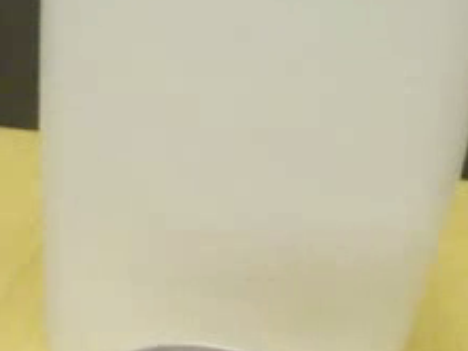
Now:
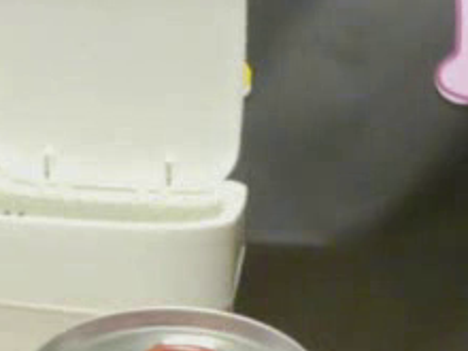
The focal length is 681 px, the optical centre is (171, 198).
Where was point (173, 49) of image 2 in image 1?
out of view
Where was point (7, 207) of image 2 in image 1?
out of view
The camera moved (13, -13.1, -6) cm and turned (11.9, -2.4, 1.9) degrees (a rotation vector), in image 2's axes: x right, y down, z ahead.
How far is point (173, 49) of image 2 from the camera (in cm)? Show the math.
Match in image 1: out of view, so can't triangulate
Depth by eye ~ 46.3 cm
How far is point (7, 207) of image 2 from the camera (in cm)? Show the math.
Match in image 1: out of view, so can't triangulate
Depth by eye ~ 48.2 cm
